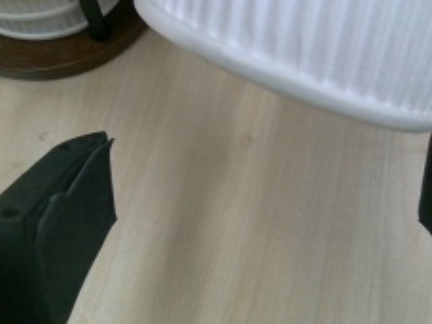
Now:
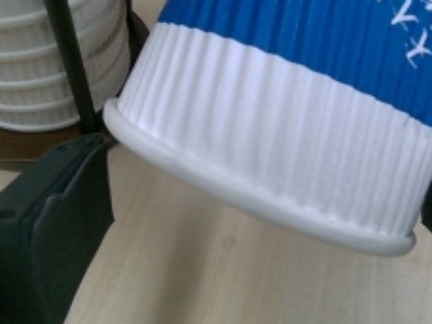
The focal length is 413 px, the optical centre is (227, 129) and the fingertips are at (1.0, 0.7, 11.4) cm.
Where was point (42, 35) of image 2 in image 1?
out of view
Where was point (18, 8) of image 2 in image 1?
out of view
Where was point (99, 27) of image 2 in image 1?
out of view
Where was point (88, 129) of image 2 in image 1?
[98, 36]
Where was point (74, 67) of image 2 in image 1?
out of view
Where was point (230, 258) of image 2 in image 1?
[246, 158]
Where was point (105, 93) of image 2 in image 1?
out of view
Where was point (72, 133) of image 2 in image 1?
[82, 39]
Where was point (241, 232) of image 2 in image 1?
[257, 128]
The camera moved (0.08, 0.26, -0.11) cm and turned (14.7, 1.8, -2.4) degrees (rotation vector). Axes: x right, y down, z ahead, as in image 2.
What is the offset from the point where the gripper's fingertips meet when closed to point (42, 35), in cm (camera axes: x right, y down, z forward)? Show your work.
In image 1: out of view, so can't triangulate
Depth ~ 13.3 cm
Right of the camera = (x - centre x) * depth / focal length = (42 - 227) * 13.3 / 413 = -6.0 cm
Down from the camera = (y - centre y) * depth / focal length = (35 - 129) * 13.3 / 413 = -3.0 cm
From the fingertips = (right, down, depth) - fingertips = (-6.0, -3.0, 13.3) - (1.0, 0.7, 11.4) = (-7.0, -3.7, 1.9) cm
Between the fingers? no
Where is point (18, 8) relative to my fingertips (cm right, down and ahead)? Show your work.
In image 1: out of view, so can't triangulate
Depth ~ 12.1 cm
Right of the camera = (x - centre x) * depth / focal length = (18 - 227) * 12.1 / 413 = -6.1 cm
Down from the camera = (y - centre y) * depth / focal length = (8 - 129) * 12.1 / 413 = -3.5 cm
From the fingertips = (right, down, depth) - fingertips = (-6.1, -3.5, 12.1) - (1.0, 0.7, 11.4) = (-7.1, -4.2, 0.7) cm
Between the fingers? no
